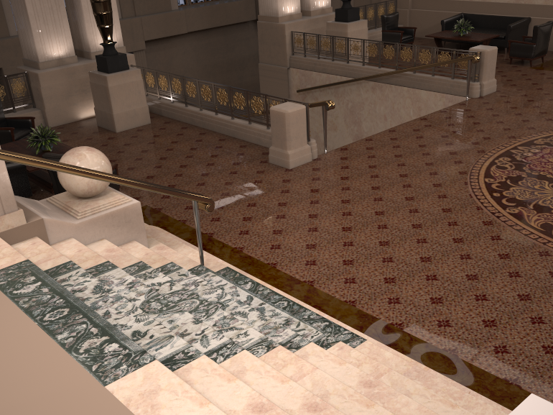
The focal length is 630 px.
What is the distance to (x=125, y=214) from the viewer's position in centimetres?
605

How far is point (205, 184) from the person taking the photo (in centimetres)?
868

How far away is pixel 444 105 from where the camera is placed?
12.3 meters

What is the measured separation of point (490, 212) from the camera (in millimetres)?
7341

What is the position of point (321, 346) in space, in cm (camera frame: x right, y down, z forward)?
(34, 103, 465)

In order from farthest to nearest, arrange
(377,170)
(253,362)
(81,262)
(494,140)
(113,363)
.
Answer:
(494,140)
(377,170)
(81,262)
(253,362)
(113,363)

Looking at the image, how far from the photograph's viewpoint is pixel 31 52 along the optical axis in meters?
11.8

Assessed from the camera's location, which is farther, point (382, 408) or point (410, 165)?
point (410, 165)

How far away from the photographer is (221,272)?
610cm

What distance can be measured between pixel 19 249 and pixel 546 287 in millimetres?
4670

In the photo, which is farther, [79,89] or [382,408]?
[79,89]

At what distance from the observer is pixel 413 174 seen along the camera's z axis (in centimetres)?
856

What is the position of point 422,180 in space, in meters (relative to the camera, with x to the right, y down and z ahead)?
(1.91, -0.34, 8.33)

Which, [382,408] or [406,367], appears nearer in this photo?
[382,408]

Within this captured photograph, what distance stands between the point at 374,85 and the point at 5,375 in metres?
11.2

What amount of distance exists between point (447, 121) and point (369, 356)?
677 centimetres

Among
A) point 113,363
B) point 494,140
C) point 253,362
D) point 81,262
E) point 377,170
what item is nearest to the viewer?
point 113,363

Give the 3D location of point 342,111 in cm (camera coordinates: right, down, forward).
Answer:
(147, -213, 1440)

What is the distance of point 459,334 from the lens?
5.18m

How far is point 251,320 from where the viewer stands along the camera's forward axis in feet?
15.6

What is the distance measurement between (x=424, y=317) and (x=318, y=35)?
10160 mm

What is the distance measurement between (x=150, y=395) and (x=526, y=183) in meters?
6.27

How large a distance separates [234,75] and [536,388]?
20.2 meters
